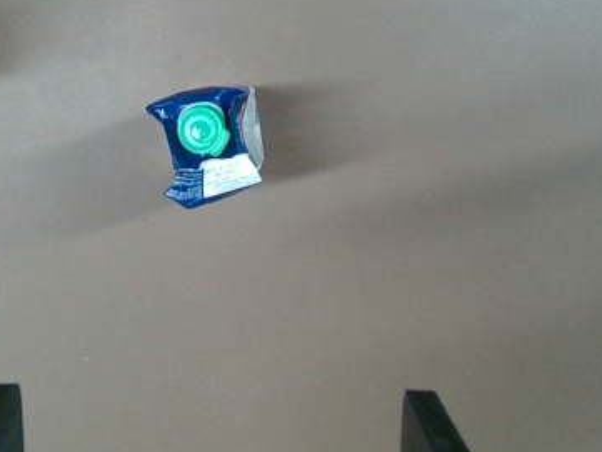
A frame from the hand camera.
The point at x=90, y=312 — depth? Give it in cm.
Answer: It's 62.8 cm away.
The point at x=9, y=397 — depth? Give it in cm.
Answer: It's 14.1 cm away.
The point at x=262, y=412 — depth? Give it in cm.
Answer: It's 66.2 cm away.
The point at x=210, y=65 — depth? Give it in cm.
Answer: It's 59.0 cm away.
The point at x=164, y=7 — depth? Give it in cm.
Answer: It's 57.6 cm away.
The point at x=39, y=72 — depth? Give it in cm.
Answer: It's 57.8 cm away.
